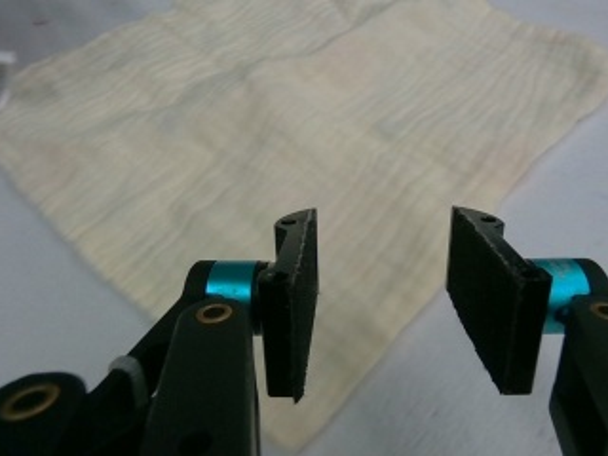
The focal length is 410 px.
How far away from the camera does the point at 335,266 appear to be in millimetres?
182

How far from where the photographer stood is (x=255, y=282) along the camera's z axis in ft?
0.263

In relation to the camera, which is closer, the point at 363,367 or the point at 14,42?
the point at 363,367

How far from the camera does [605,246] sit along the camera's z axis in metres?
0.174

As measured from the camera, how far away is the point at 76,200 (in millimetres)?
219

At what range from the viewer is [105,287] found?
18.9 cm

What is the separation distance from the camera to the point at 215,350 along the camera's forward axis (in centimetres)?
6.2

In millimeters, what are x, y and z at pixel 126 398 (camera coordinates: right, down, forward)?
(-26, 25, 64)

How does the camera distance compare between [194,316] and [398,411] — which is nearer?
[194,316]

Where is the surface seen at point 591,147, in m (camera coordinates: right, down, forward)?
(0.153, -0.043, 0.205)

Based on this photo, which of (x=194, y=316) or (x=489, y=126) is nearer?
(x=194, y=316)

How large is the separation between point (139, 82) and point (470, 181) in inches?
8.24

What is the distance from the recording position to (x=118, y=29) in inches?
12.07

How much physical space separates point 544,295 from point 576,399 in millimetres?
17

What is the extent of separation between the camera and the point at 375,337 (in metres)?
0.163

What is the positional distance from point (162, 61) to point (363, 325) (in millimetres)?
221

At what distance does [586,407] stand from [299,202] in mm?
156

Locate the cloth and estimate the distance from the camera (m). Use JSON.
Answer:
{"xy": [270, 124], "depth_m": 0.236}
